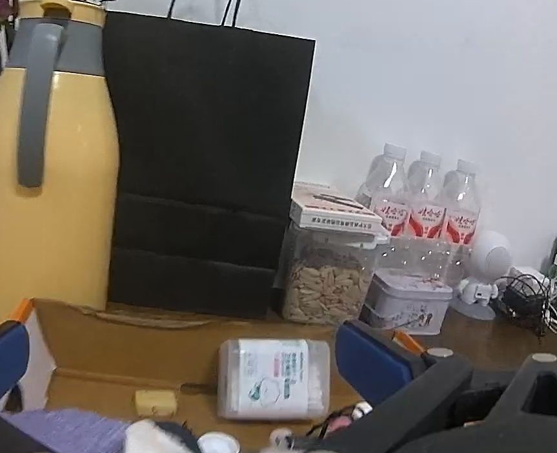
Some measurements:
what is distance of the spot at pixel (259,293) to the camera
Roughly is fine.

The spot at pixel (259,293) sits about 57 cm away.

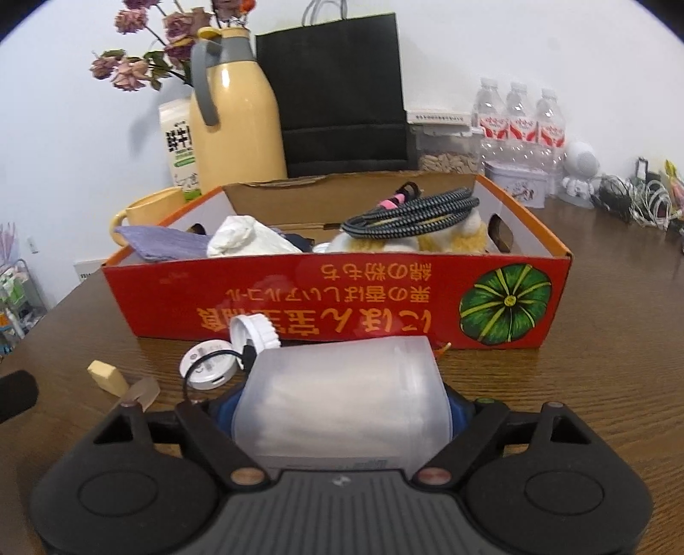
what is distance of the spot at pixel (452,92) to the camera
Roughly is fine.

The spot at pixel (452,92) sits about 48 cm away.

